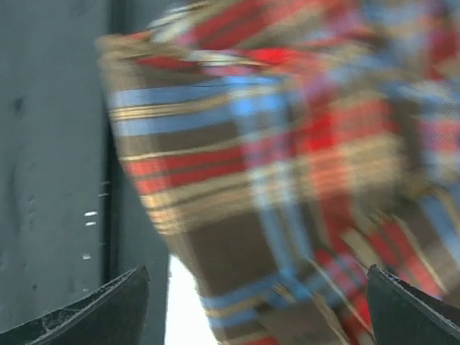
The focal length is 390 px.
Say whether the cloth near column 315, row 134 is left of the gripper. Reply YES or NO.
NO.
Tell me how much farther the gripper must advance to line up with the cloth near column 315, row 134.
82 mm.
